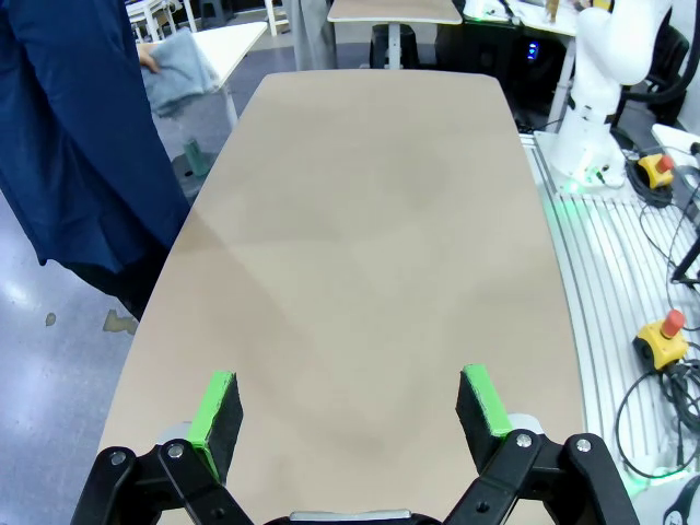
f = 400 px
(1) Tell me the distance from the camera to pixel (x=467, y=240). Round it.
Solution: Looks like 57 cm.
(2) Under 20 cm from the camera, pixel (x=319, y=356)? (yes/no)
Solution: No
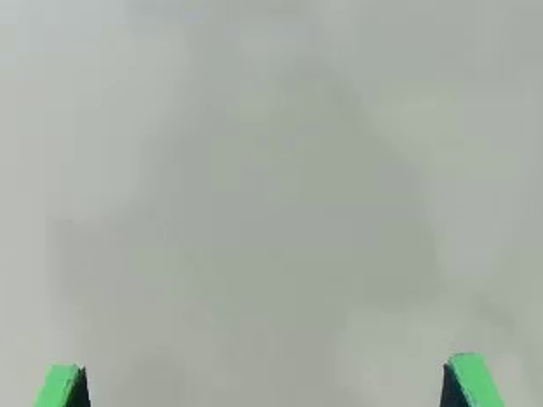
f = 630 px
(3) Tell me the distance from the camera to pixel (x=227, y=94). Round it.
Solution: Looks like 26 cm.
(4) Under 20 cm from the camera, pixel (x=91, y=28)? (yes/no)
Solution: No
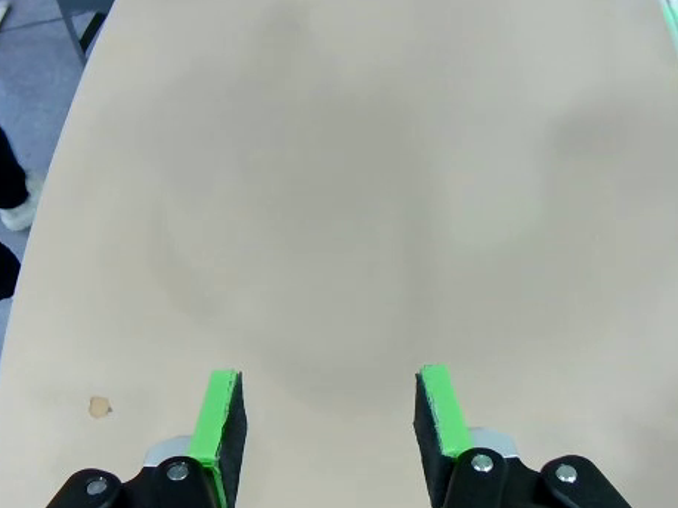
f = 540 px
(5) Tell me the distance from the camera to pixel (x=451, y=228). Round it.
Solution: Looks like 40 cm.
(6) Under 85 cm from the camera, pixel (x=21, y=430)? (yes/no)
Solution: Yes
